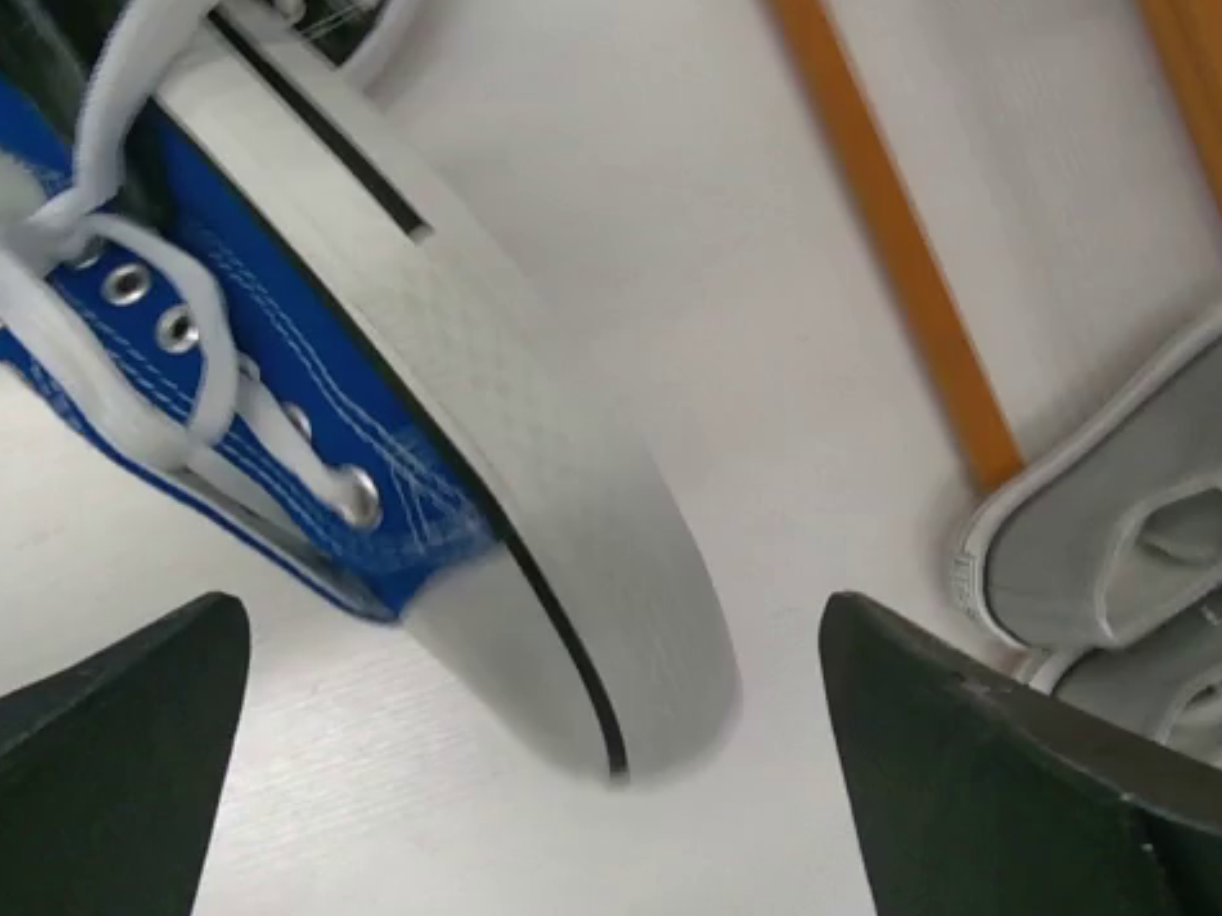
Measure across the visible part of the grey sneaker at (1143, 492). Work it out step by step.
Real size ≈ 8.6 cm
Opposite edges: (1099, 415), (1203, 595)
Size in the image = √((1203 - 1099)² + (595 - 415)²) = 208 px
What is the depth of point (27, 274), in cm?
17.0
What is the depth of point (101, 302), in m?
0.175
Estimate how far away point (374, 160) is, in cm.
14.7
